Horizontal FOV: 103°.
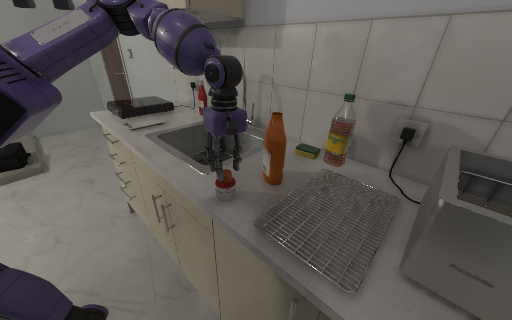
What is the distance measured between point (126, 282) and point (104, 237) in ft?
1.621

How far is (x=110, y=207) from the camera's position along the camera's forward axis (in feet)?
6.168

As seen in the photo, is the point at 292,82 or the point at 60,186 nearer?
the point at 292,82

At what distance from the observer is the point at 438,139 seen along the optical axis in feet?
2.186

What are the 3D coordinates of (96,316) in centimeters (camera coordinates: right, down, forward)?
(-54.0, 53.0, 69.5)

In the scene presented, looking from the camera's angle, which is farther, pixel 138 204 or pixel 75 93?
pixel 75 93

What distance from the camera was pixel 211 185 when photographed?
681 mm

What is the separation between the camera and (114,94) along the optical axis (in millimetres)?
3003

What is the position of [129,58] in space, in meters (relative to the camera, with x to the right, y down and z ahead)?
(-1.352, -1.085, 2.194)

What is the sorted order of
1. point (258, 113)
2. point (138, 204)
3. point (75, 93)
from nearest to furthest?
point (258, 113) < point (138, 204) < point (75, 93)

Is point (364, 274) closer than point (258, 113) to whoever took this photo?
Yes

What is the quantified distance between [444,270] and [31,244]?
2325 millimetres

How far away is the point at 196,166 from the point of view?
0.782 m

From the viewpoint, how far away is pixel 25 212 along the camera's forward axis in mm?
1788

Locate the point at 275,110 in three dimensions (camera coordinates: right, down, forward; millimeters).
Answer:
(103, -260, 1079)

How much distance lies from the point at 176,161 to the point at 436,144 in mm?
922

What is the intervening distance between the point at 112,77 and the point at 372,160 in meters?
3.337

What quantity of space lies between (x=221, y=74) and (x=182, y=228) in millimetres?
750

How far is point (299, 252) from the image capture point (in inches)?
17.47

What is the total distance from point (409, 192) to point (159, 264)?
4.925 feet

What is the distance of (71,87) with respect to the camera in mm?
3277

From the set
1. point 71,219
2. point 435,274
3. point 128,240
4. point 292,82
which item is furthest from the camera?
point 71,219

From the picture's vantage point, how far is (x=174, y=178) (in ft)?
2.331
